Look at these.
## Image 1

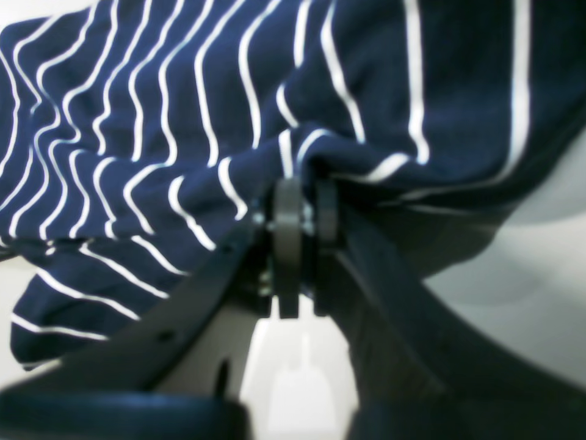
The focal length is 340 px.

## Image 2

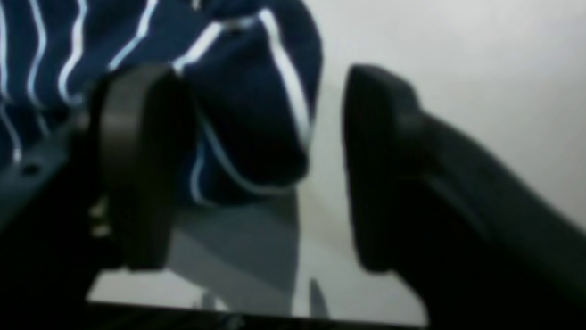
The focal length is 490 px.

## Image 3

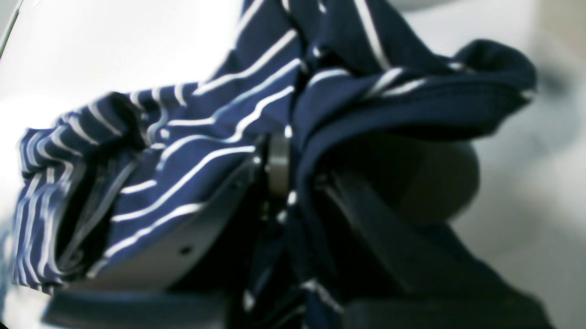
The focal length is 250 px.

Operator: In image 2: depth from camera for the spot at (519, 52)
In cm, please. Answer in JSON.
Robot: {"answer_cm": 20.7}
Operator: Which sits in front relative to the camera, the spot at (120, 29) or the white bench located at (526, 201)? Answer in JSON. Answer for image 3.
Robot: {"answer": "white bench located at (526, 201)"}
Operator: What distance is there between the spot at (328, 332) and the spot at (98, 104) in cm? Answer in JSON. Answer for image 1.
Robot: {"answer_cm": 19.4}
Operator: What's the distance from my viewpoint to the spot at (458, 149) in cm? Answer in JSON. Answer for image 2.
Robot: {"answer_cm": 8.4}
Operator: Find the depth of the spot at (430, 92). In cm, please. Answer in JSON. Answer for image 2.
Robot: {"answer_cm": 21.4}
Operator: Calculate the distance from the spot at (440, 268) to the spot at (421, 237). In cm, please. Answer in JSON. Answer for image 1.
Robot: {"answer_cm": 1.5}
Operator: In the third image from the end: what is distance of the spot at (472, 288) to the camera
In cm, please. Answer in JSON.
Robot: {"answer_cm": 13.3}
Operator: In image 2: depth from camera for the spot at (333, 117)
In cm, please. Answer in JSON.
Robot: {"answer_cm": 22.3}
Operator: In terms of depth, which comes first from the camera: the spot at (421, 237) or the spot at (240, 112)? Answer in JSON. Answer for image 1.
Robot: {"answer": "spot at (421, 237)"}
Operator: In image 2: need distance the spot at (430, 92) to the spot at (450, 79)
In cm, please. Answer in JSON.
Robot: {"answer_cm": 1.0}
